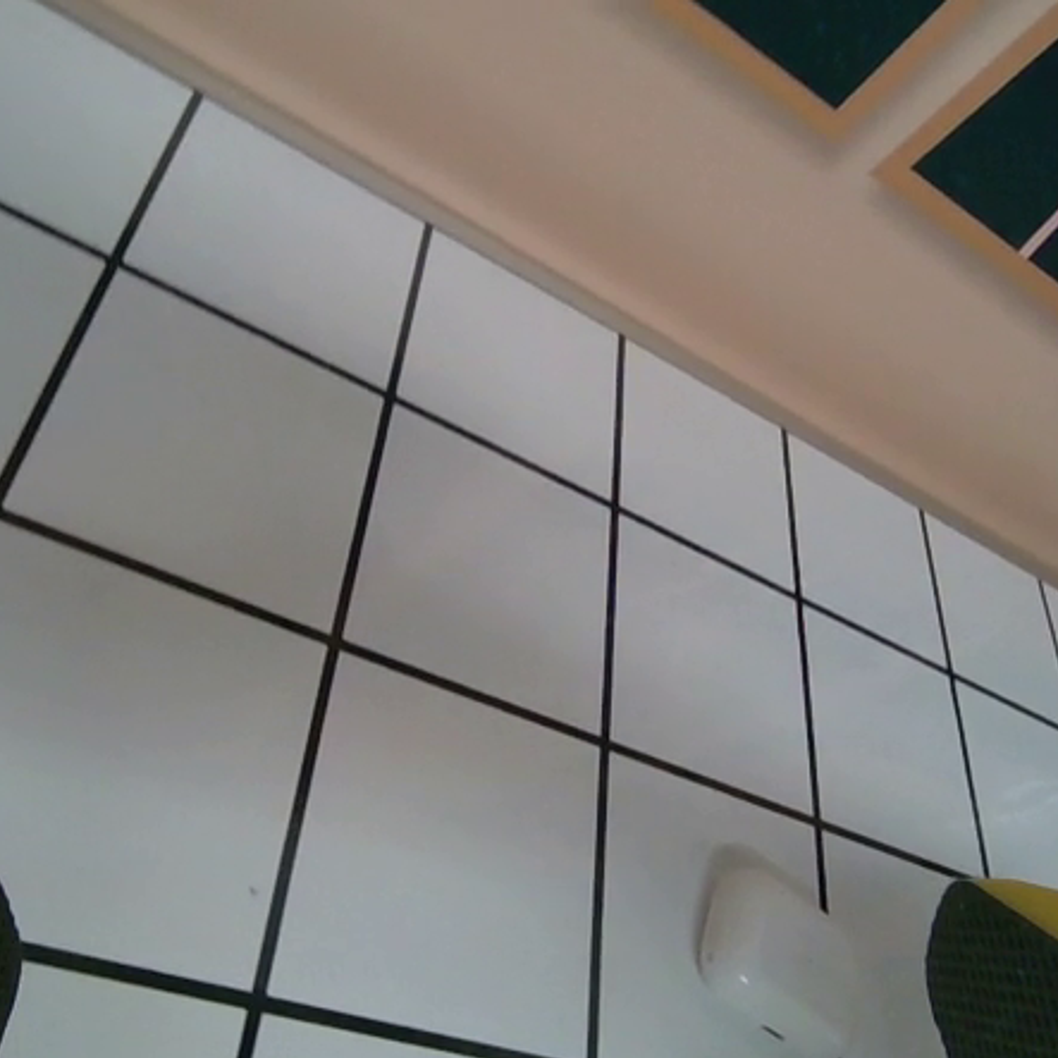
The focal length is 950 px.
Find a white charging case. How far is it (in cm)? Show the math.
Pixel: (774, 956)
Edges: (702, 903), (854, 1014)
Span in the image = √((854 - 702)² + (1014 - 903)²) = 188 px
Physical span ≈ 5.8 cm
Distance = focal length × physical span / span in the image = 950 × 5.8 / 188 = 29.3 cm
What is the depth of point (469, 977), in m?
0.26
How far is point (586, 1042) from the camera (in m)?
0.27
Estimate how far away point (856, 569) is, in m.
0.44
